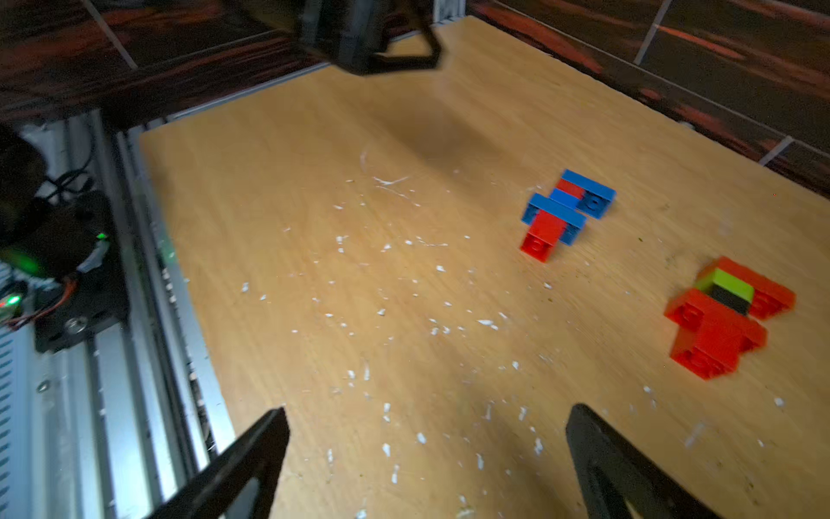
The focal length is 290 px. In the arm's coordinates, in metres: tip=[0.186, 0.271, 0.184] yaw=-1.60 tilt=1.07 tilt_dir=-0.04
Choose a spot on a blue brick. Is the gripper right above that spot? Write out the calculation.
Blue brick: at (598, 199)
Spot straight below the gripper: (415, 452)
Gap right in the image ≈ 0.212 m
Gap up in the image ≈ 0.240 m
Image right, in the arm's axes = (cos(yaw), sin(yaw)) = (cos(-1.60), sin(-1.60)) = (-0.029, -1.000)
Image up, in the arm's axes = (-sin(yaw), cos(yaw)) = (1.000, -0.029)
Move = gap right × image right + gap up × image up = 0.212 × (-0.029, -1.000) + 0.240 × (1.000, -0.029) = (0.234, -0.219) m
Goal = tip + move = (0.186, 0.271) + (0.234, -0.219) = (0.420, 0.052) m
Distance to move = √(0.234² + (-0.219)²) = 0.320 m
Lined up (within 0.02 m)? 0.320 ≥ 0.02, so no
